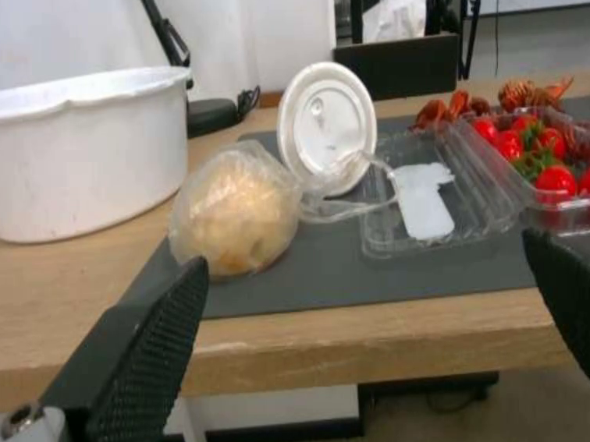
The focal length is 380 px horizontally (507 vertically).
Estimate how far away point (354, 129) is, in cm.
33.8
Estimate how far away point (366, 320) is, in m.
0.213
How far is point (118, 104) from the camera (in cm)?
32.2
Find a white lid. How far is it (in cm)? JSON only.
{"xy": [328, 115], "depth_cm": 33.2}
